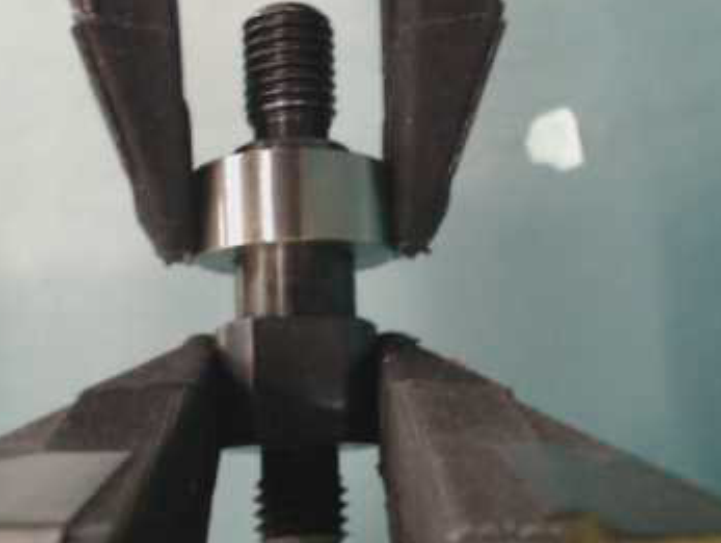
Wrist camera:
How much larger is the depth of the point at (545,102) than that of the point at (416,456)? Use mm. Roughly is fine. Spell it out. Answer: One hundred eighty-three millimetres.
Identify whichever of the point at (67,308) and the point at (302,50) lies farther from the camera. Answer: The point at (67,308).
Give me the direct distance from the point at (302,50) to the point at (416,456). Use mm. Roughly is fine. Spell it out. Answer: Fifty-six millimetres.
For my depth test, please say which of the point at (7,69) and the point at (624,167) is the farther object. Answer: The point at (7,69).
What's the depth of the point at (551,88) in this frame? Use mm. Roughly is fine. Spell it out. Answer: Three hundred three millimetres.
